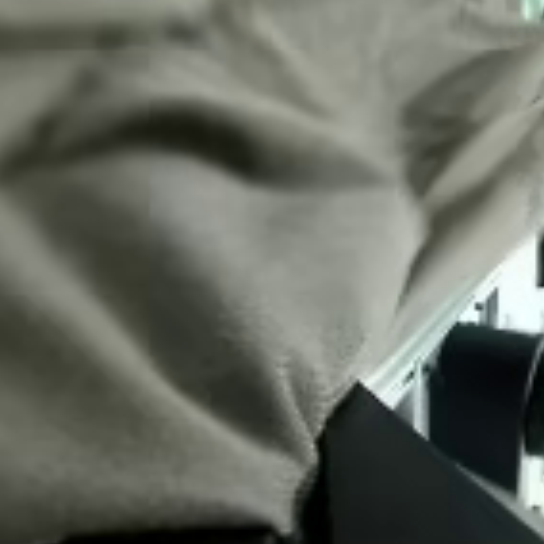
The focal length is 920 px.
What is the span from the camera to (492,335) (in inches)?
27.21

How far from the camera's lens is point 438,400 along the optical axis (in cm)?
68.5

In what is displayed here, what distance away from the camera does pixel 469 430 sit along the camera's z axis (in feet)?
2.219

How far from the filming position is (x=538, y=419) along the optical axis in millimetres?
657

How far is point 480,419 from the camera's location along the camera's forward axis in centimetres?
66.9

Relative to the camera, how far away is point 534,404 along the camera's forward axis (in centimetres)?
65.7

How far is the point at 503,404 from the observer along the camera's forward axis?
65.8 centimetres
